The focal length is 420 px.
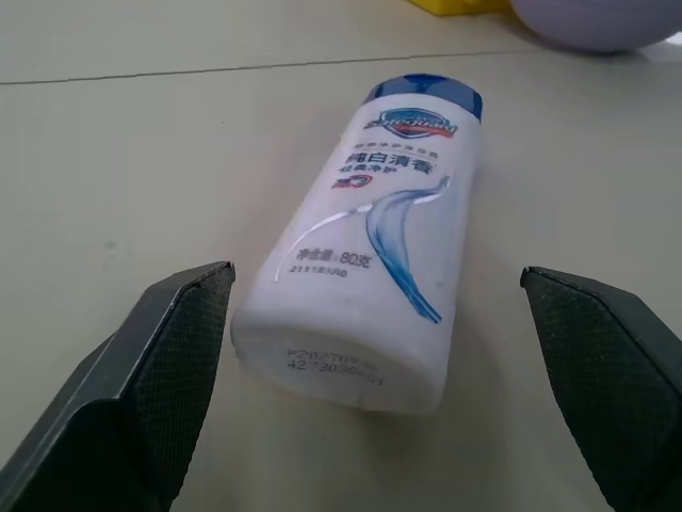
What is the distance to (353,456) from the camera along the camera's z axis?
0.091m

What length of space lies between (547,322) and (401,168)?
0.183 feet

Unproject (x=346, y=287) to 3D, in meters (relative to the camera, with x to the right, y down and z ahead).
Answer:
(0.002, 0.007, 0.085)

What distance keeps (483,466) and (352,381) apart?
1.26 inches

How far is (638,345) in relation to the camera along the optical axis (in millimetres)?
63

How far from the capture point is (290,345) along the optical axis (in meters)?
0.087

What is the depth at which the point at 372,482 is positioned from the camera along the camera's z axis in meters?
0.088

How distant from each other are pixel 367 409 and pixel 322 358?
16mm

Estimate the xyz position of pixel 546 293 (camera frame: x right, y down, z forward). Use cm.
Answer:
(4.7, 0.9, 9.3)

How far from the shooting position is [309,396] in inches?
3.80

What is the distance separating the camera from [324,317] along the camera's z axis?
82 millimetres

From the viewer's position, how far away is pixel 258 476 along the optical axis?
3.31 inches

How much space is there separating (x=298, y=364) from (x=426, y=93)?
110 millimetres

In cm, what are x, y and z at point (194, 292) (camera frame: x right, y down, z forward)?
(-2.6, 0.7, 7.7)

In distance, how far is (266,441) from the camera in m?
0.089

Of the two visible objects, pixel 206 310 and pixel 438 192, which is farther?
pixel 438 192

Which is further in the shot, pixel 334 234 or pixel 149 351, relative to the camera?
pixel 334 234

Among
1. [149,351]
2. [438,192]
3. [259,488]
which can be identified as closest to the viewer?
[149,351]

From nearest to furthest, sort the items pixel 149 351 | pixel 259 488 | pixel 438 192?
pixel 149 351, pixel 259 488, pixel 438 192

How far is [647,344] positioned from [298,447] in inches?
2.66

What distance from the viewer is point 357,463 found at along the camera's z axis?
9.0 cm

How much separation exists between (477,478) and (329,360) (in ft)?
0.126
